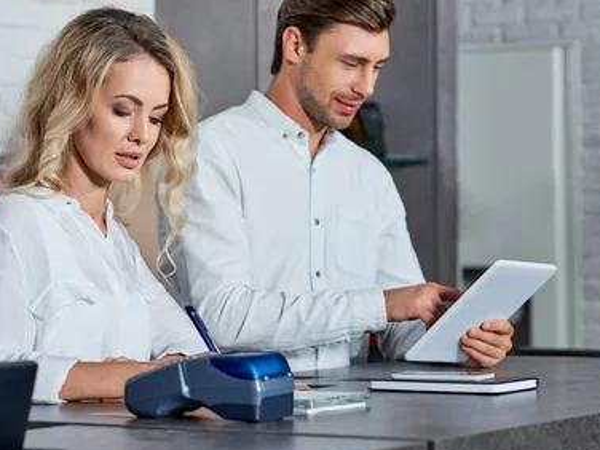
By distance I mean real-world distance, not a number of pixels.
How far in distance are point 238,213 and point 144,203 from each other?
0.68 meters

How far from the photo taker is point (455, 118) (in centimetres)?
530

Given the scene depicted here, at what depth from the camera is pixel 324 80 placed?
3588mm

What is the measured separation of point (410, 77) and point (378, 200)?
152 centimetres

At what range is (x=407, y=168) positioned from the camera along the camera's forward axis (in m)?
5.23

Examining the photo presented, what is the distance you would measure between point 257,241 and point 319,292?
0.30 meters

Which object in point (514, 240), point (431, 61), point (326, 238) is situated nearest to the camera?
point (326, 238)

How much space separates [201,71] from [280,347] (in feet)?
4.45

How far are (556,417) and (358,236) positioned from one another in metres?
1.57

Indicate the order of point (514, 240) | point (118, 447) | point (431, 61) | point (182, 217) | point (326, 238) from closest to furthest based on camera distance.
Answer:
point (118, 447) < point (182, 217) < point (326, 238) < point (431, 61) < point (514, 240)

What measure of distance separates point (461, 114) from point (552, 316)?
97cm

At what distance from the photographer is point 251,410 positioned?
80.9 inches

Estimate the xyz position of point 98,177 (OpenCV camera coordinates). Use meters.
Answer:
(-0.35, -0.08, 2.84)

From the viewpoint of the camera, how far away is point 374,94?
17.3 feet

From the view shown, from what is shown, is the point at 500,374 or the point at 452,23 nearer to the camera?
the point at 500,374

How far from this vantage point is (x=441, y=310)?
3221mm

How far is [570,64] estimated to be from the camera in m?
6.83

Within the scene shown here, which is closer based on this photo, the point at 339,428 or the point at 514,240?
the point at 339,428

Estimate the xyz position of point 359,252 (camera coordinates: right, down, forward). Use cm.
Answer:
(14, 6, 371)

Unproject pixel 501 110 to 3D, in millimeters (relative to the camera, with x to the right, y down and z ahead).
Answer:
(865, -489, 6998)

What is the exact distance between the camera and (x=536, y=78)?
6.89m

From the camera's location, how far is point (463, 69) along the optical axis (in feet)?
23.2

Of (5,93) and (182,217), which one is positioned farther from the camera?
(5,93)
